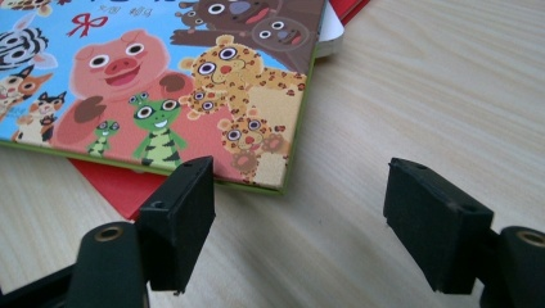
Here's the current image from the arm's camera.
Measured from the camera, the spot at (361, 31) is 19 centimetres away.
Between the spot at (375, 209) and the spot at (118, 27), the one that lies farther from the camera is the spot at (118, 27).
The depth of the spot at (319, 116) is 15 centimetres.
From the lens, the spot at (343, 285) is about 11 centimetres away.
